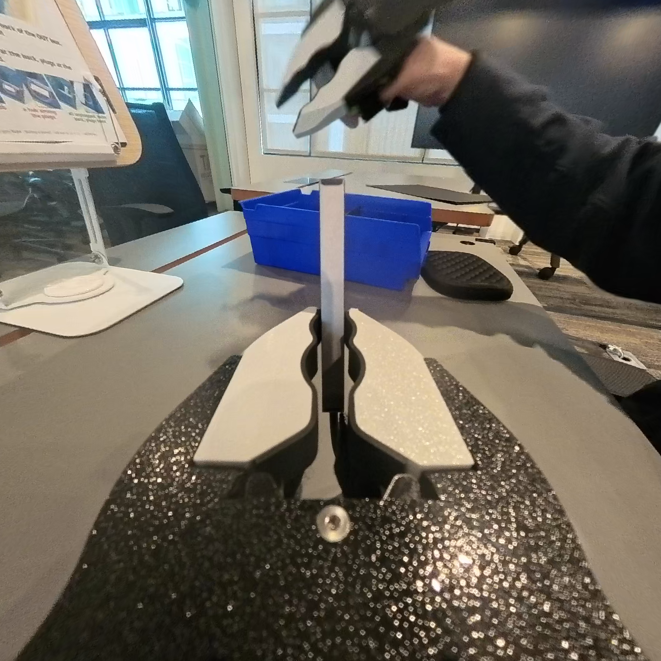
Input: Depth to point [262, 269], please.
Output: approx. 47.8 cm
Input: What is the distance between point [96, 93] and point [198, 282], measured point to point?
Output: approx. 26.4 cm
Input: the camera and point [198, 282] more than 20 cm apart?
Output: yes
Input: Which is closer to where the photo was taken from, point [22, 340] or point [481, 262]?
Output: point [22, 340]
